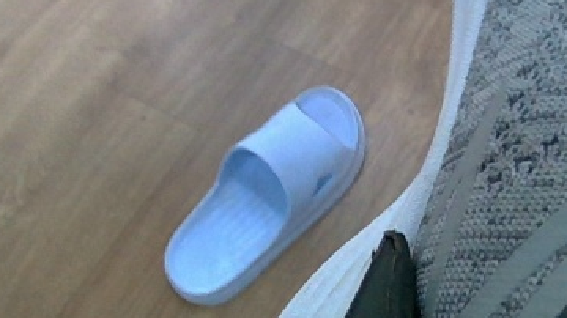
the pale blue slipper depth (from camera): 585 mm.
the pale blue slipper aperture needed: 100 mm.
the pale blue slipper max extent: 234 mm.
